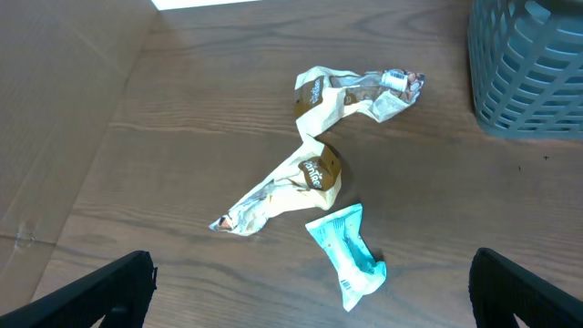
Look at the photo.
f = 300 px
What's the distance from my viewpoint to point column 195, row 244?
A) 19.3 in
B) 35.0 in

A

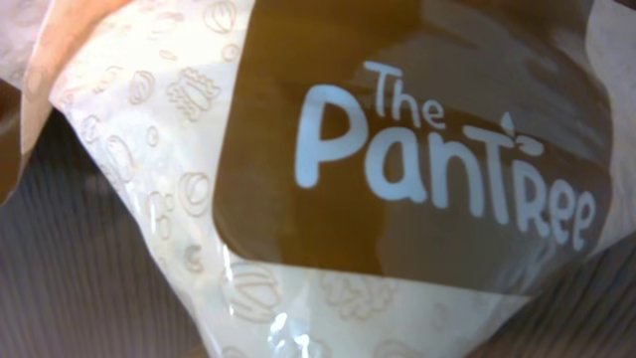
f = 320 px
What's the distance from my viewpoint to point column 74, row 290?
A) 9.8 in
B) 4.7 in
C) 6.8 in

B

